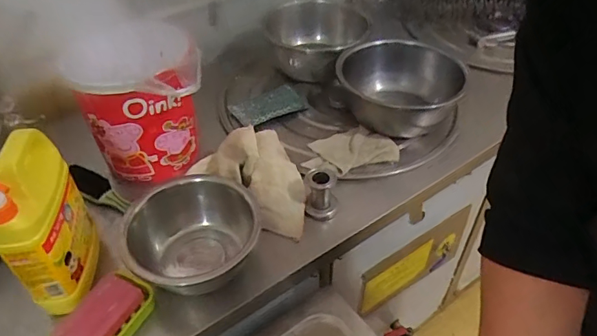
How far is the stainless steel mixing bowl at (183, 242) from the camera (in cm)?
67.2
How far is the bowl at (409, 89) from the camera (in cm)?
89.0
